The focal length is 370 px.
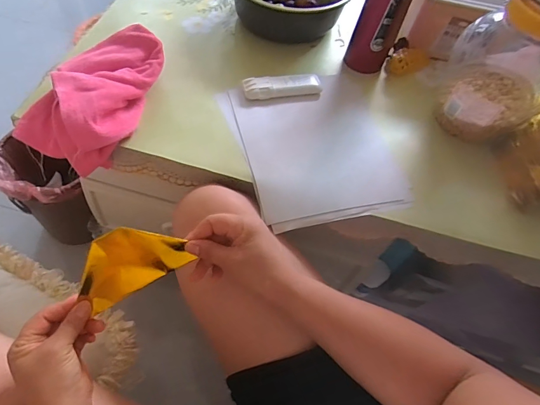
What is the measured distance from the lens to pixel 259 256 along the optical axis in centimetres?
38.9

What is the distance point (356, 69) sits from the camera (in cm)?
67.2

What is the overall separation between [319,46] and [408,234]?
0.388 meters

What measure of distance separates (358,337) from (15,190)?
0.685m

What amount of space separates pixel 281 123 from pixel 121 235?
0.305 metres

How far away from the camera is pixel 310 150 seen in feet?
1.807

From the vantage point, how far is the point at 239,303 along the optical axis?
44.5cm

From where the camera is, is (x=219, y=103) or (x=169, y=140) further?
(x=219, y=103)

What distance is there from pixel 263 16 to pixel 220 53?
10.5cm

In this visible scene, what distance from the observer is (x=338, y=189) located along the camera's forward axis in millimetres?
513

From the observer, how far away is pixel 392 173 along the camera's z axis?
552 millimetres

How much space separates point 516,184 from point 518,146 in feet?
0.230

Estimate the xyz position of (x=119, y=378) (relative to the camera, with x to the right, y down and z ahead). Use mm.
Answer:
(-225, 259, 535)

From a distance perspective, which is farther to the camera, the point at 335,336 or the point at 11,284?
the point at 11,284

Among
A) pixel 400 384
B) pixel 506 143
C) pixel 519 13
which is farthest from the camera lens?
pixel 506 143

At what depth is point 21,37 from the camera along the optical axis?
161.2 centimetres

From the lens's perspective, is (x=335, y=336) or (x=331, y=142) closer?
(x=335, y=336)

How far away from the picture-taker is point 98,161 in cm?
49.7

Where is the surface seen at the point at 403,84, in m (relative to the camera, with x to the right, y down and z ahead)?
(0.220, -0.201, 0.665)

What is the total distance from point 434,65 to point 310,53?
22.5 cm

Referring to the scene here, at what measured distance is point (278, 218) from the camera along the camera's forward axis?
1.624 feet

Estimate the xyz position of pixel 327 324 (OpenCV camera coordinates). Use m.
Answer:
(0.056, 0.124, 0.396)

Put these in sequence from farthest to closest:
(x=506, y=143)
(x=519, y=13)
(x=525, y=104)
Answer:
(x=506, y=143) → (x=525, y=104) → (x=519, y=13)
